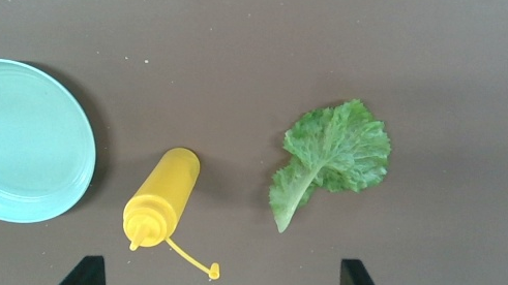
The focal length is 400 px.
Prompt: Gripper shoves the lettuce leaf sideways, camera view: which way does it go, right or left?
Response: right

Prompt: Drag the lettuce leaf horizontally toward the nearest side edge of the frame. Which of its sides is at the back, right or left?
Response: left

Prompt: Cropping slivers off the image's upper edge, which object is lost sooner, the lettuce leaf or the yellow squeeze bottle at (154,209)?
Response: the lettuce leaf

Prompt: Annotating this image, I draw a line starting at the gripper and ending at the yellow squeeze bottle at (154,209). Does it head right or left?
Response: left

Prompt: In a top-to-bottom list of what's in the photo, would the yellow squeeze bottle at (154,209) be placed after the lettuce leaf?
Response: yes

